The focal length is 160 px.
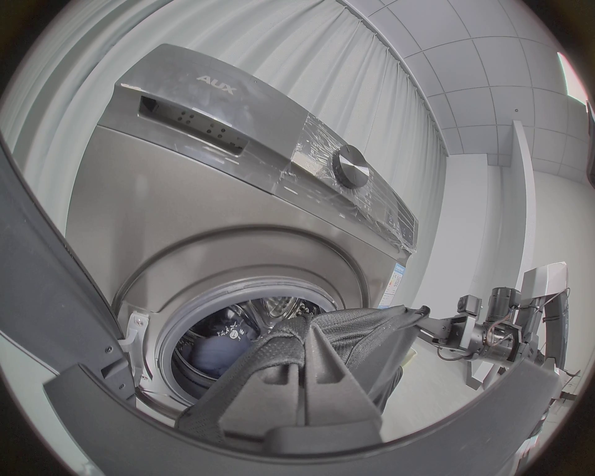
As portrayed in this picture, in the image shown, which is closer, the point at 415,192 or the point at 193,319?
the point at 193,319

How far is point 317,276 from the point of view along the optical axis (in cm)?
23.3

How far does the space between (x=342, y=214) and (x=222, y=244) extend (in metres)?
0.154

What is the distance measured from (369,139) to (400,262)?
0.952 metres

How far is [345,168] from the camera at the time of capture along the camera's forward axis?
18.2 cm

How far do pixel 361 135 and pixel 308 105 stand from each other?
1.318ft

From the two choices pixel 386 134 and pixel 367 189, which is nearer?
pixel 367 189

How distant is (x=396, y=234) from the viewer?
0.904 ft

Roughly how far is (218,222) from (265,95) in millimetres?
148

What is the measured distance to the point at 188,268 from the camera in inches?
5.88

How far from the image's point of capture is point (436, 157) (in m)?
1.658

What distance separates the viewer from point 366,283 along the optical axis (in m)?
0.276

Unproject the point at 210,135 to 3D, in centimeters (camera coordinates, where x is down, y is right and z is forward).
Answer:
(-9.6, -8.2, 12.6)

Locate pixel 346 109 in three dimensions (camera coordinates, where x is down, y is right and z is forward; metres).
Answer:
(-0.780, 0.304, 0.802)

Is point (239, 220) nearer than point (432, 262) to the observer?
Yes

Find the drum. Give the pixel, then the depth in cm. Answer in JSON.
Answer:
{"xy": [217, 347], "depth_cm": 33.0}

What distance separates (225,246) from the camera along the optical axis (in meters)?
0.164

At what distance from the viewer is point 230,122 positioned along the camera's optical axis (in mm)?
122
